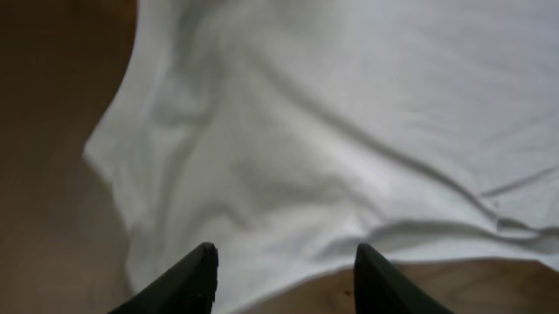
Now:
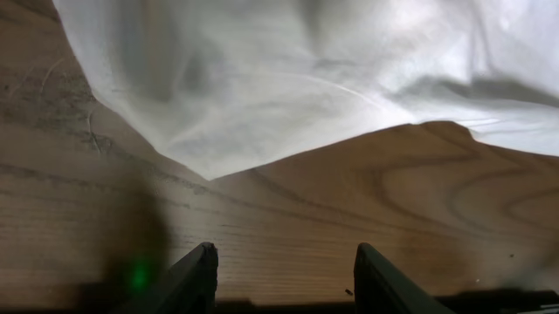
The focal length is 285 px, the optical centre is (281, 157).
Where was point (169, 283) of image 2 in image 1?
on the gripper
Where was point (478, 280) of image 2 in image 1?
out of view
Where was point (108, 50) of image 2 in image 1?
[148, 264]
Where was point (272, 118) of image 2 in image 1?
[243, 282]
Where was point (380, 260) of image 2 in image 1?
on the gripper
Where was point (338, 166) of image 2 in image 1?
[297, 296]
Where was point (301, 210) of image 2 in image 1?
out of view
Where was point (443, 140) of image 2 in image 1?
hidden
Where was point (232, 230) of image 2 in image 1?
out of view
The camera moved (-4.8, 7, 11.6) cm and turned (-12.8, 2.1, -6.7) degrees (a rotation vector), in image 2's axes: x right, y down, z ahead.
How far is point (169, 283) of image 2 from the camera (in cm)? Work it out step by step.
Same point in image 1: it moves with the camera, so can't triangulate
Depth ≈ 6.7 cm
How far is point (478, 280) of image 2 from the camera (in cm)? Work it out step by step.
Same point in image 1: out of view, so can't triangulate
Depth ≈ 38.3 cm
